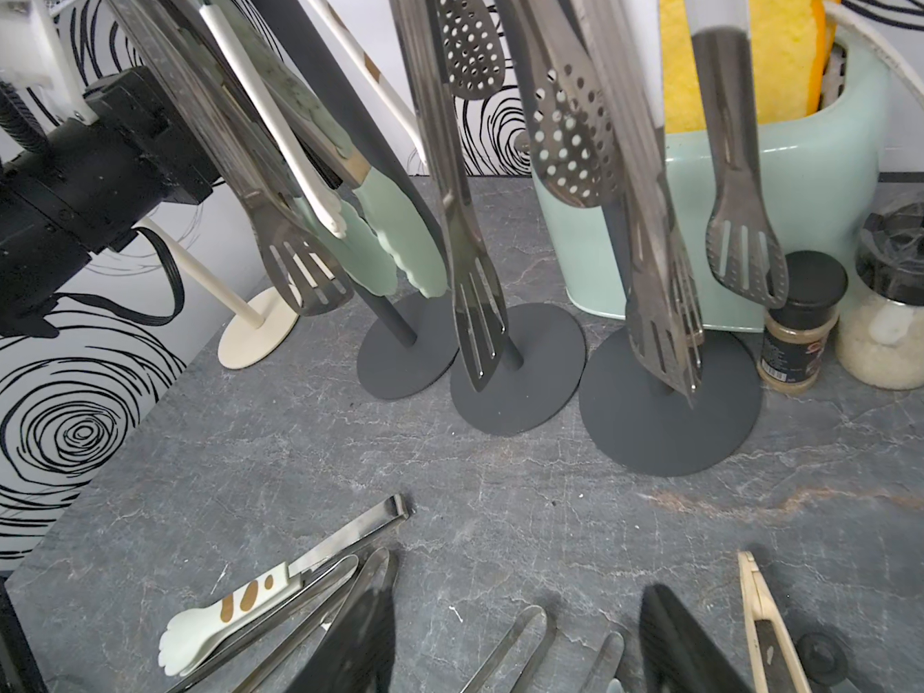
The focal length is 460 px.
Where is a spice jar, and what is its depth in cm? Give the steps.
Pixel: (801, 325)
Endpoints: (767, 310), (830, 331)
Apparent size = sqrt((830 - 767)^2 + (331 - 310)^2) = 66 px
Actual size: about 3.9 cm
Distance from the camera = focal length * actual size / apparent size = 460 * 3.9 / 66 = 27.2 cm
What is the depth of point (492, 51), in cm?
22.6
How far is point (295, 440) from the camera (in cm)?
50.6
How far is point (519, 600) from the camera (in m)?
0.333
